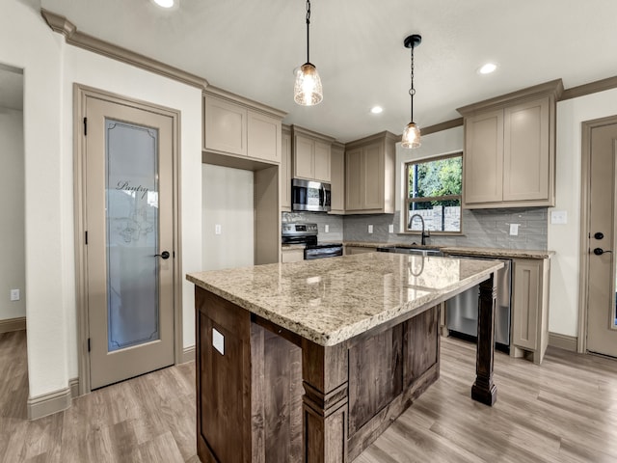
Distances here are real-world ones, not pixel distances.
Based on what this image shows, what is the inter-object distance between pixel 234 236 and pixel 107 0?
7.74 feet

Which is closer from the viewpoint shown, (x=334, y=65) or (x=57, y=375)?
(x=57, y=375)

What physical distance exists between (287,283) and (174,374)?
1.73 m

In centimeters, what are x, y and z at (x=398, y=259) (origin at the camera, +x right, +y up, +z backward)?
(64, -20, -201)

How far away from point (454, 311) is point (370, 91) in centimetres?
240

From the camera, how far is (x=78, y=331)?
6.48 ft

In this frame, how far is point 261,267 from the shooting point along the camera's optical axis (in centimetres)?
162

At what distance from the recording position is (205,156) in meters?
2.91

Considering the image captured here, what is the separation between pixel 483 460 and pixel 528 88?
119 inches

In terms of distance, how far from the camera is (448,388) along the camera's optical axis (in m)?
2.09

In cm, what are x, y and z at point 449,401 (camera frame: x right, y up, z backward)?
(97, -116, -193)

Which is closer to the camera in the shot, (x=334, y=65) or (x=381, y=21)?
(x=381, y=21)

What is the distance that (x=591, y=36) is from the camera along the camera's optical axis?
1.94 meters

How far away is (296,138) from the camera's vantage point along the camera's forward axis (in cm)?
378

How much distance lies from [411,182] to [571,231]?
6.19 ft

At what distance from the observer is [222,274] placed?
1382 millimetres

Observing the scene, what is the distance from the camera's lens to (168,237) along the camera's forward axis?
2.38 meters

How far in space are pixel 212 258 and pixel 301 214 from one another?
149cm

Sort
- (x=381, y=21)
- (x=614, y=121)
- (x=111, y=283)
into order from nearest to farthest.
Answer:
(x=381, y=21) < (x=111, y=283) < (x=614, y=121)

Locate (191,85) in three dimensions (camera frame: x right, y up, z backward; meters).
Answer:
(-1.04, 1.30, -2.51)

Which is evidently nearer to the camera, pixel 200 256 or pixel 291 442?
pixel 291 442

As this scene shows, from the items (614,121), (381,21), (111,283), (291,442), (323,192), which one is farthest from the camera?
(323,192)

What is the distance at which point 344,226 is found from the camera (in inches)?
193
